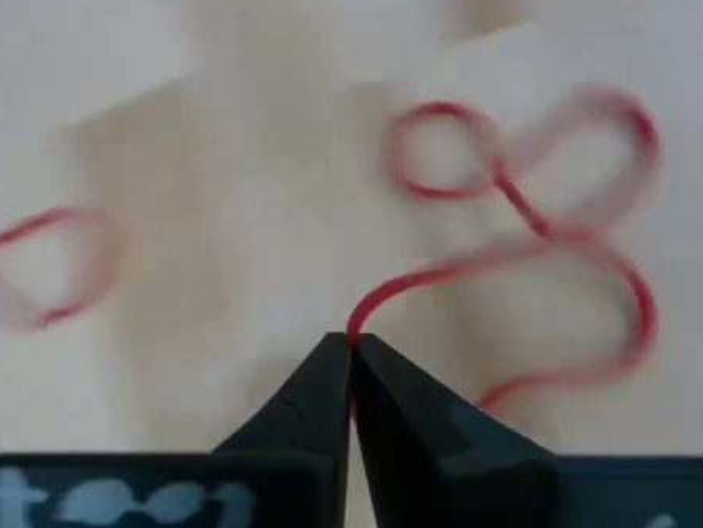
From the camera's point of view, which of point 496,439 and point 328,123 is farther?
point 328,123

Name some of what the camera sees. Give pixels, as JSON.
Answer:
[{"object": "red band", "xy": [546, 231]}]

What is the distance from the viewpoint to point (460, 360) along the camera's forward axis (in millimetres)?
124

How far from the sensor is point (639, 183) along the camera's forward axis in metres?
0.121

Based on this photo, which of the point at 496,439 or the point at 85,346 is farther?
the point at 85,346

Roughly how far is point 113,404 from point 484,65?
0.444 feet

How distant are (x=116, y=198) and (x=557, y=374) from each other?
0.420 ft

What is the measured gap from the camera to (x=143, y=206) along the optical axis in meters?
0.145

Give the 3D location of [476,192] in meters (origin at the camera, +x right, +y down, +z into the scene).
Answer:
(0.030, -0.017, 0.128)

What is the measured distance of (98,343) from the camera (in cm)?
14.2

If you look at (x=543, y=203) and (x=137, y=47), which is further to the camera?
(x=137, y=47)

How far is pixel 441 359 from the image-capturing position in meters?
0.125

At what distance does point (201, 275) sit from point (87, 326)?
39 mm

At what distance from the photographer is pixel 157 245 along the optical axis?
14.2cm

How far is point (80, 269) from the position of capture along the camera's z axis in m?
0.146

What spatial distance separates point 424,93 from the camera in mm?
133

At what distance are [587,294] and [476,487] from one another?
3.26 inches

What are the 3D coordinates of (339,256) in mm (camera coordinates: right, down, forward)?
(-3, -2, 132)
